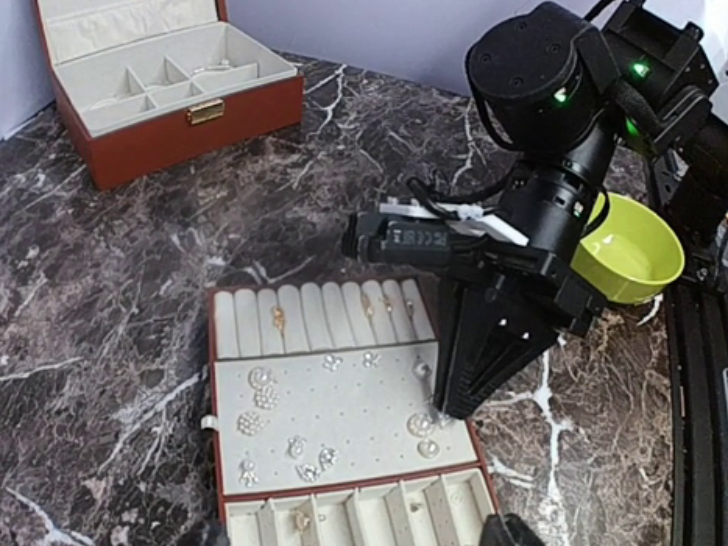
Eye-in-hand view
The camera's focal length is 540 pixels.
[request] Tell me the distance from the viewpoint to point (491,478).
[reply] 12.4 in
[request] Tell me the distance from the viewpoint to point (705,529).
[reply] 11.5 in
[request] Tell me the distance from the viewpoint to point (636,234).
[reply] 17.9 in
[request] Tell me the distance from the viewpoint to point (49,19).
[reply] 18.7 in
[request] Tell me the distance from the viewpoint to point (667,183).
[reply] 22.3 in
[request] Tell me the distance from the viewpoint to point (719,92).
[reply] 15.8 in
